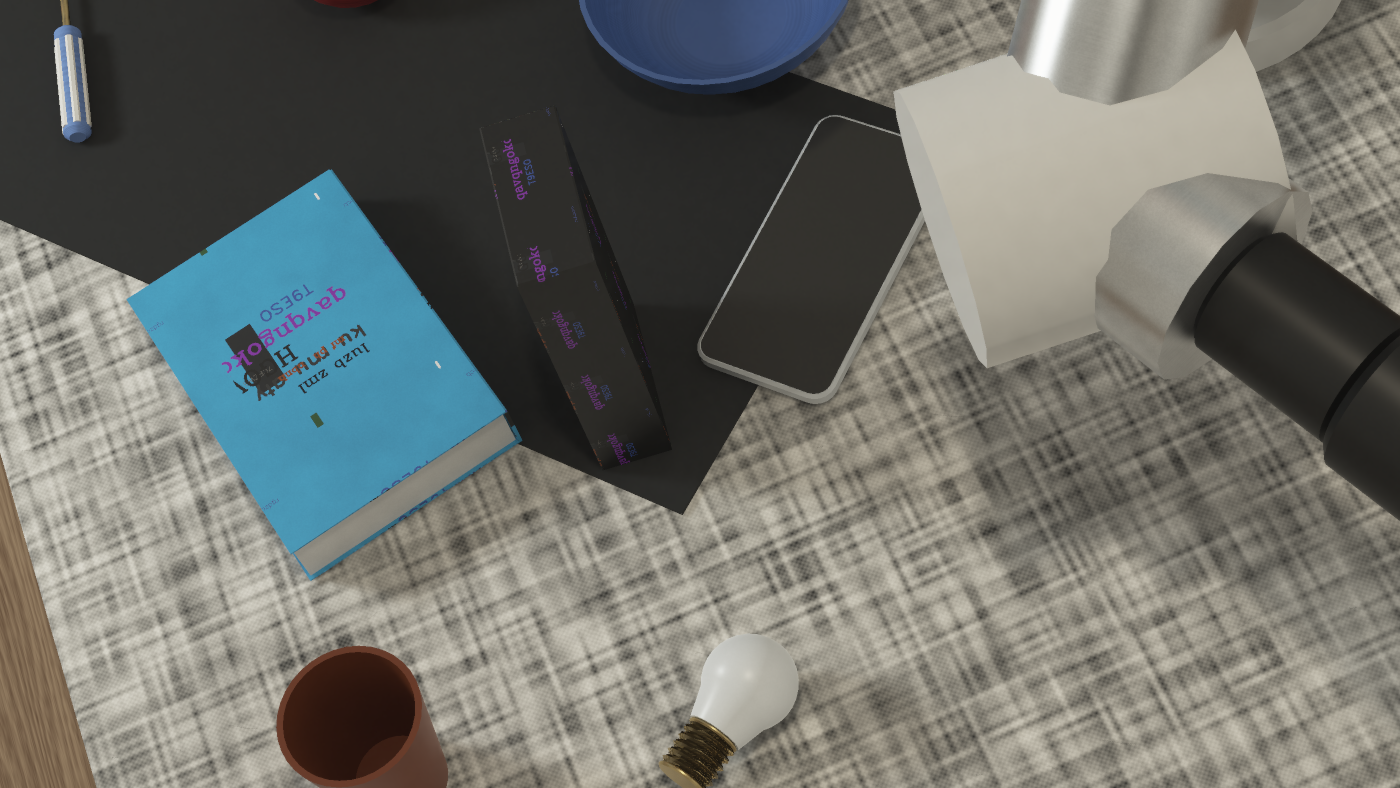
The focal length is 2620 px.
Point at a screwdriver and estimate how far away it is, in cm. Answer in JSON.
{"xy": [72, 79], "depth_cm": 141.1}
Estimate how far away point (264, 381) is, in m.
1.279
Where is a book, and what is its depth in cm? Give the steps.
Pixel: (323, 373)
Edge pixels: (218, 440), (427, 302)
Span in pixels = sqrt((427 - 218)^2 + (440 - 302)^2) = 250 px
Physical span ≈ 12.1 cm
Depth = focal length * physical span / span in pixels = 2620 * 12.1 / 250 = 126.8 cm
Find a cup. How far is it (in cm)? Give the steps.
Pixel: (359, 724)
Edge pixels: (277, 717), (429, 717)
Span in pixels = 429 - 277 = 152 px
Physical span ≈ 6.9 cm
Depth = focal length * physical span / span in pixels = 2620 * 6.9 / 152 = 118.9 cm
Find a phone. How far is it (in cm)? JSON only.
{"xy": [818, 264], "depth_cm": 128.1}
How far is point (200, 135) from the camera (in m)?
1.398
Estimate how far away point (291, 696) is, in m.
1.144
